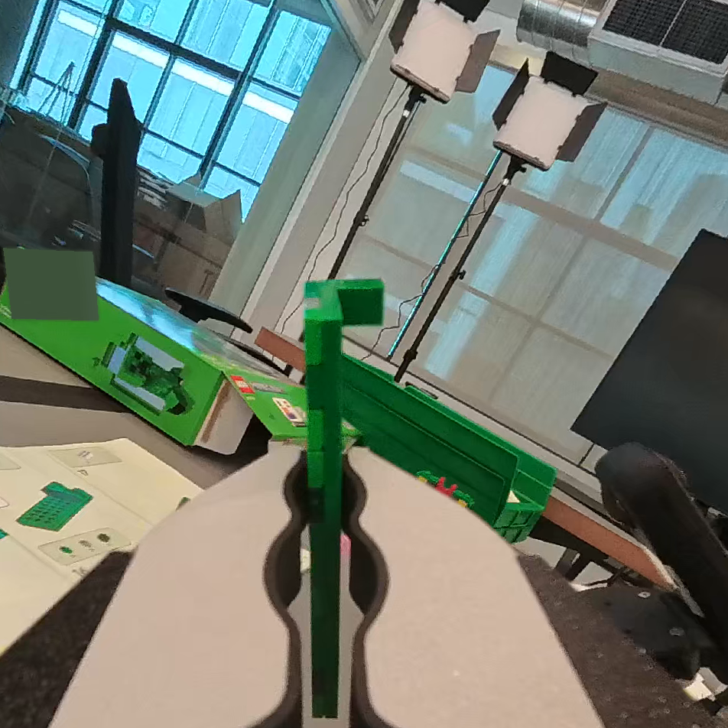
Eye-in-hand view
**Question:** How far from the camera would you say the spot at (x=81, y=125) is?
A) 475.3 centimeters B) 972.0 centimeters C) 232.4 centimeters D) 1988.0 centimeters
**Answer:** A) 475.3 centimeters

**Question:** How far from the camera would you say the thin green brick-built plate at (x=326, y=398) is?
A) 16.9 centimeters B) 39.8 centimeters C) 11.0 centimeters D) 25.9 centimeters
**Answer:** C) 11.0 centimeters

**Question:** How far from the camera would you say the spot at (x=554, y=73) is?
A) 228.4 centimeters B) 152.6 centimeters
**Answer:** A) 228.4 centimeters

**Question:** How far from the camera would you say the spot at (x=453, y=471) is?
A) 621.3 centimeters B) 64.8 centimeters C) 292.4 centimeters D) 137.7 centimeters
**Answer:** B) 64.8 centimeters

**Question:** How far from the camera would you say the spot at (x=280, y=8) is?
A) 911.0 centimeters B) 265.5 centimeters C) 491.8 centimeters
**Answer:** C) 491.8 centimeters

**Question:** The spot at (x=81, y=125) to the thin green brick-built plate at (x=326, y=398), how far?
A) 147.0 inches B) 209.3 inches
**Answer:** B) 209.3 inches

